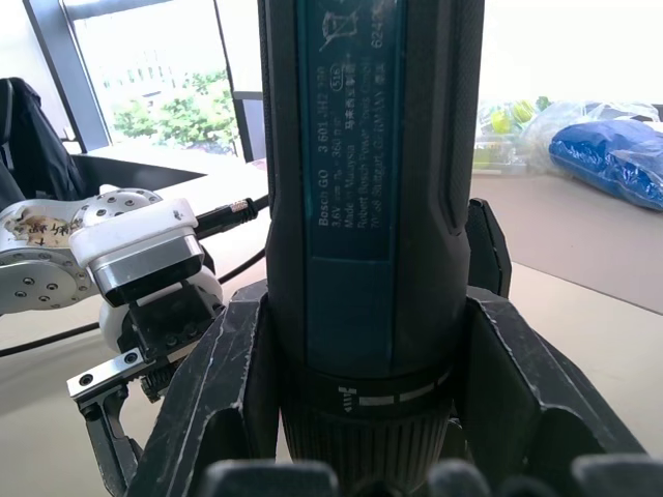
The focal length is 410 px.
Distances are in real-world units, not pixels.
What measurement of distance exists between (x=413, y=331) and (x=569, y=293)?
0.968 ft

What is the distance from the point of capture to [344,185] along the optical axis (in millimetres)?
62

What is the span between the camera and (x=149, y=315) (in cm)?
18.8

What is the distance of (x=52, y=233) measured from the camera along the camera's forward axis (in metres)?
0.239

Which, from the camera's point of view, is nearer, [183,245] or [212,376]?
[212,376]

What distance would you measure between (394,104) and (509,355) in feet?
0.138

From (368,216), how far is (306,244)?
0.011m

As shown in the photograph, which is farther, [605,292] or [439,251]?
[605,292]

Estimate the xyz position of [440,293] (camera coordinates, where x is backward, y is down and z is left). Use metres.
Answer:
(-0.067, 0.008, -0.018)

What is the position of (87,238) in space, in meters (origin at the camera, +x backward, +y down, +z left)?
(-0.164, -0.003, 0.099)

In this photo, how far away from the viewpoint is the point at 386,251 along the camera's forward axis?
0.063 meters

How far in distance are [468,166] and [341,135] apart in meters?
0.022

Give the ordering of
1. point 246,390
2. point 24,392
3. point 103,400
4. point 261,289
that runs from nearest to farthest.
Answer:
1. point 246,390
2. point 261,289
3. point 103,400
4. point 24,392

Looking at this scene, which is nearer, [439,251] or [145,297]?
[439,251]

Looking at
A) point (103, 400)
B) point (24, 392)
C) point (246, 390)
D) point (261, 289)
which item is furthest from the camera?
point (24, 392)

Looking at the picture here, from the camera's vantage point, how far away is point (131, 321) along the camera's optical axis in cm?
18.9

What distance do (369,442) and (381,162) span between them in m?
0.050

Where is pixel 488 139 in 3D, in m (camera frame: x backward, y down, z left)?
(-0.544, -0.144, -0.212)

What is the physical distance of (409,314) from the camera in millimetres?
66

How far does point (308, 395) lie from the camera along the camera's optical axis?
0.242 ft

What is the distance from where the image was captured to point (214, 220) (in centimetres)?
19.4

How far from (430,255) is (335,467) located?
0.152ft

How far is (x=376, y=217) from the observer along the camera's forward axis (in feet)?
0.203
